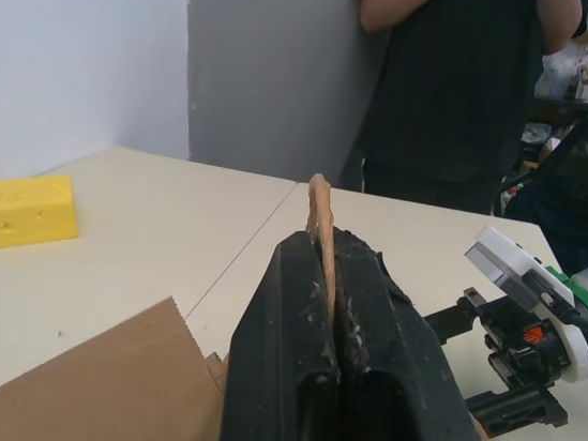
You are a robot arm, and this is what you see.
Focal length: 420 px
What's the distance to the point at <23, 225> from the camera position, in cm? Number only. 47.7
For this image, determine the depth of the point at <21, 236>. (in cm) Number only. 48.1
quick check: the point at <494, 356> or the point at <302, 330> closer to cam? point at <302, 330>
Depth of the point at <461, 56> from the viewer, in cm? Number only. 86.3
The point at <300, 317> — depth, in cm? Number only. 6.3
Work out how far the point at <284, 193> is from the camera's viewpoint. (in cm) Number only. 70.5
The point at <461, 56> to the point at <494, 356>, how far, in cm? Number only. 75.6
